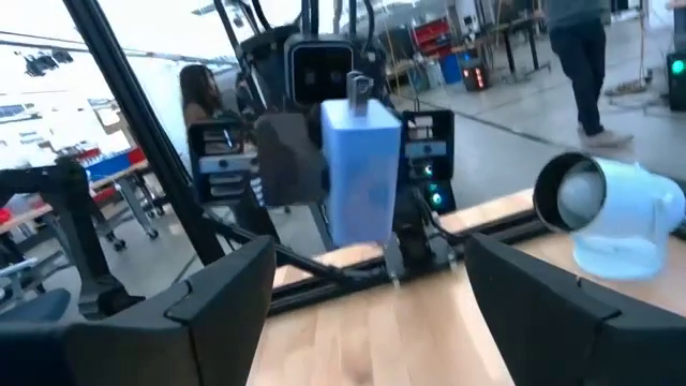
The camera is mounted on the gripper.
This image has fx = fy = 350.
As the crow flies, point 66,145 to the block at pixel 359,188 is 5.607m.
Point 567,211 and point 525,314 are 0.486m apart.
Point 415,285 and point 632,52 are 5.416m apart.
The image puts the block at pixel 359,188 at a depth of 0.143m.
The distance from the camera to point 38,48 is 3.992m.
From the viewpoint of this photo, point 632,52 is 4.294m away.
